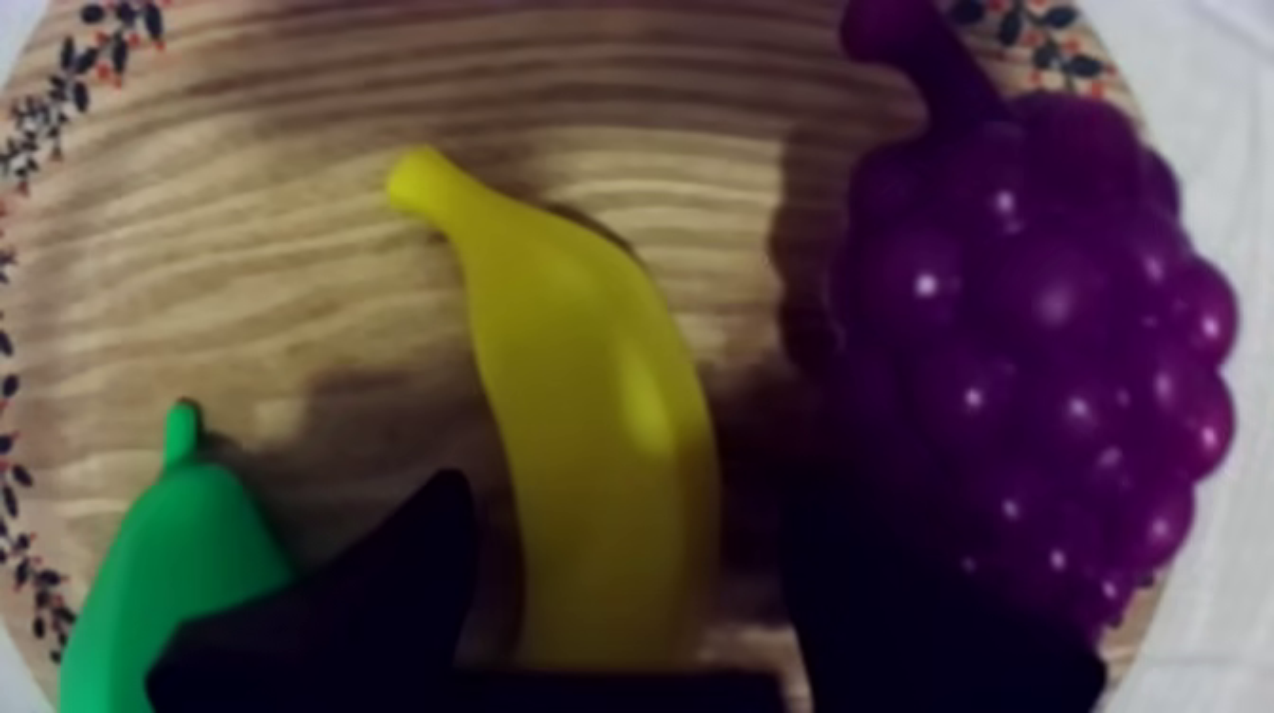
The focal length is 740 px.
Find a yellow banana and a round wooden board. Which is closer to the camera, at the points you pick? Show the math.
Yellow banana: at (590, 380), depth ≈ 10.7 cm
Round wooden board: at (228, 281), depth ≈ 12.9 cm
Comparison: 10.7 < 12.9
Answer: yellow banana
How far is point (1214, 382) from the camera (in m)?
0.084
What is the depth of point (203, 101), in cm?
11.9
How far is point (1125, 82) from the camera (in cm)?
12.1
